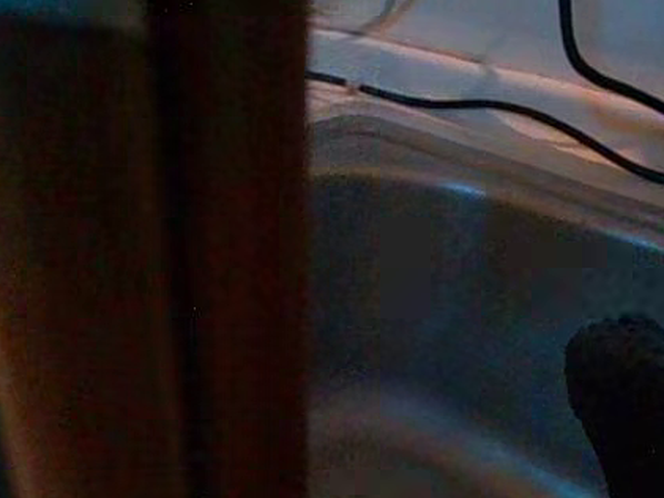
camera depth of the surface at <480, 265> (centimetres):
33
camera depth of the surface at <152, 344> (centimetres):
5
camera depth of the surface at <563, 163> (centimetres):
36
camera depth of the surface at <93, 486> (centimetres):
5
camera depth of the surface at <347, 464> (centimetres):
36
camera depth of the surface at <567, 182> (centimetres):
33
